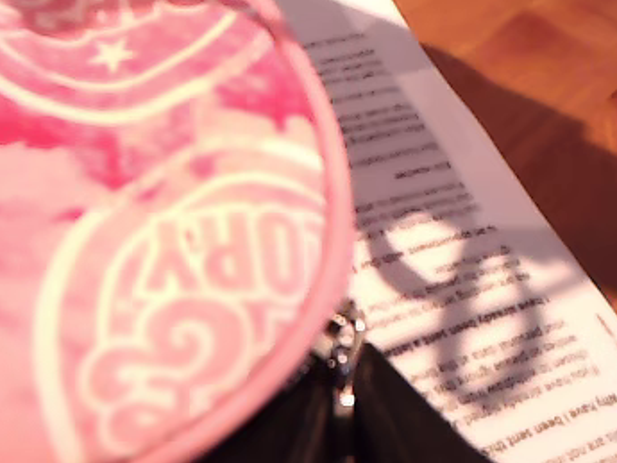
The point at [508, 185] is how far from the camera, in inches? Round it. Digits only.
10

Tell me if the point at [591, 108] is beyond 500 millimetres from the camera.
Nope.

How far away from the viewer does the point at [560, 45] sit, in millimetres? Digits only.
300

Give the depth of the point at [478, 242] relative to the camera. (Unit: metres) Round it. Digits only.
0.23

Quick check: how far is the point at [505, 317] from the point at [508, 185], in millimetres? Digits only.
49

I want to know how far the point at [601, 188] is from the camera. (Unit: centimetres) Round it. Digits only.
26

